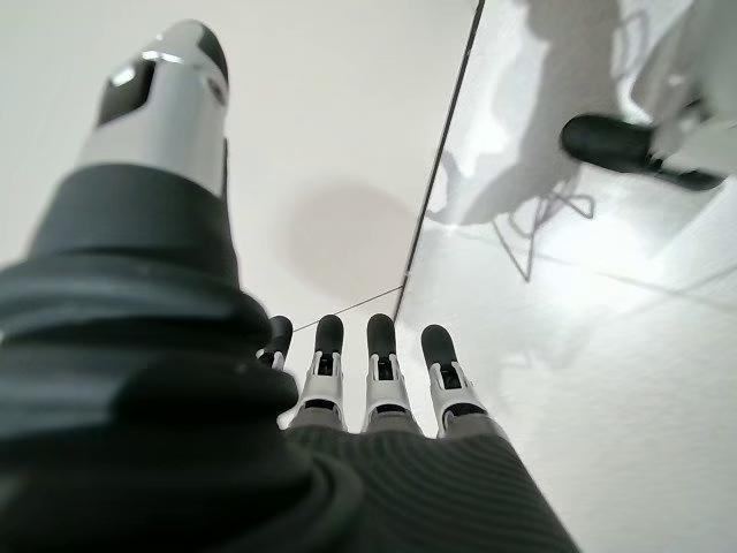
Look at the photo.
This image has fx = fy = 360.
Measured in 3D, the distance from the spot at 443,158 to the spot at 423,48 is 0.25 m.
Measured in 3D, the distance from the spot at 569,288 to the spot at 256,37 is 0.57 m.
Measured in 3D, the distance from the spot at 285,257 to the spot at 61,47 is 0.19 m.
In this image, the depth of the spot at 423,48 is roughly 0.41 m.
